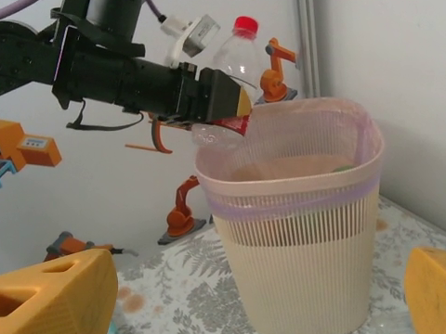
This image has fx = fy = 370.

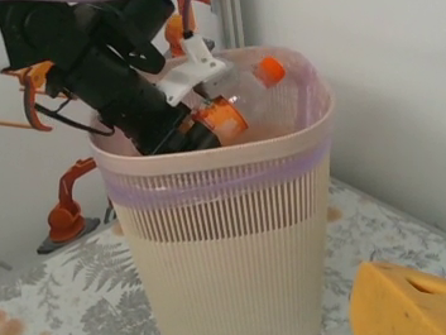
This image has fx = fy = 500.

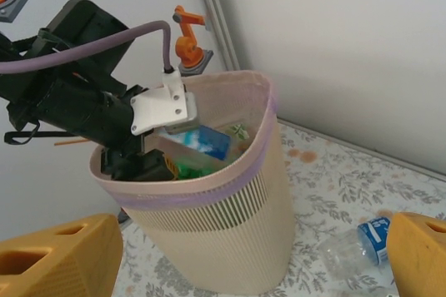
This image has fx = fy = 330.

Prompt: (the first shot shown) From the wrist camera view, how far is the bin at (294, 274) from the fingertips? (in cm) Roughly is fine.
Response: About 41 cm from the bin at (294, 274).

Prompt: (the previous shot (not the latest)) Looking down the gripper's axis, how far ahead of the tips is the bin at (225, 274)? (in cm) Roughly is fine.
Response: 30 cm or so.

